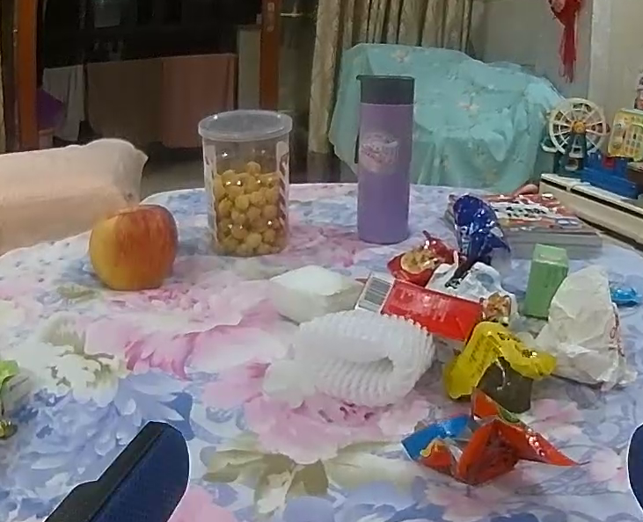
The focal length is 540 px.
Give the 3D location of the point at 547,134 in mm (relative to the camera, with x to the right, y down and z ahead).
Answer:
(902, -523, 2020)

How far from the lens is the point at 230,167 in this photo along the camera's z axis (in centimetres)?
55.7

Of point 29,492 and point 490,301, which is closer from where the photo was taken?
point 29,492

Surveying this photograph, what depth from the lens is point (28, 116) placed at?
2.463m

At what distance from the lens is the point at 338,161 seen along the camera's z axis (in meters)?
2.778

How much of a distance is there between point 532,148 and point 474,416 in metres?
2.019

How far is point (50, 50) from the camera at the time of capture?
318.2 centimetres

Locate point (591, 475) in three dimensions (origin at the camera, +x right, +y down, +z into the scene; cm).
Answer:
(14.0, 11.6, 24.7)

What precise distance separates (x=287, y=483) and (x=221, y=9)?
3.678 metres

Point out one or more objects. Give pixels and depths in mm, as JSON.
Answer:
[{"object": "bottle", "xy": [384, 157], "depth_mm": 595}, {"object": "crumpled orange-red snack wrapper", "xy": [483, 447], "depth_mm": 240}, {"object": "apple", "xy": [133, 247], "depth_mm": 479}, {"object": "snack jar", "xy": [244, 182], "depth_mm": 565}, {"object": "crumpled plastic bag", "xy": [582, 324], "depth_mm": 318}, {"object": "foam sleeve", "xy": [355, 355], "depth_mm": 314}]

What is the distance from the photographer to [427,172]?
2.012 meters

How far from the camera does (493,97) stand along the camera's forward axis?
2138 mm

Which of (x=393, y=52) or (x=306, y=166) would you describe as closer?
(x=393, y=52)

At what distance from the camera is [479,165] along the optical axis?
202.2 cm

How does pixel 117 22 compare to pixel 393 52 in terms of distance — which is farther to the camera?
pixel 117 22

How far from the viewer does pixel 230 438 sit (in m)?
0.299

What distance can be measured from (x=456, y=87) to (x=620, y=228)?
0.982 metres

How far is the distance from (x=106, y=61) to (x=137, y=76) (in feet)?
0.855
